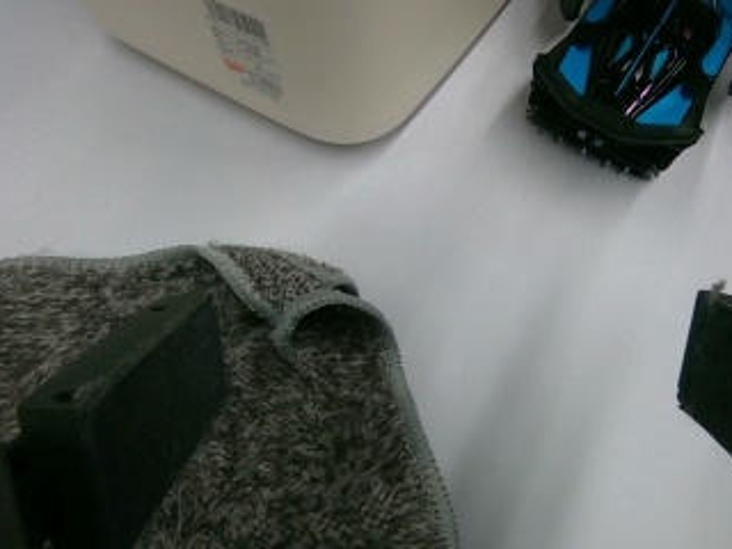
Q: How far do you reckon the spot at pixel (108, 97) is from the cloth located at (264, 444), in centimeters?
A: The distance of the spot at pixel (108, 97) from the cloth located at (264, 444) is about 18.6 centimetres.
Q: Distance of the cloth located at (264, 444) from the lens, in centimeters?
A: In camera coordinates, the cloth located at (264, 444) has a depth of 13.1 centimetres.
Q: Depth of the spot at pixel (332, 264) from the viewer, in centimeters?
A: The distance from the camera to the spot at pixel (332, 264) is 19.2 centimetres.
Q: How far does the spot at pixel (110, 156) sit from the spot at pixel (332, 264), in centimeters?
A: Between the spot at pixel (332, 264) and the spot at pixel (110, 156), the distance is 11.1 centimetres.
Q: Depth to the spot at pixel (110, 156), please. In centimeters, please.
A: The scene depth at the spot at pixel (110, 156) is 22.1 centimetres.
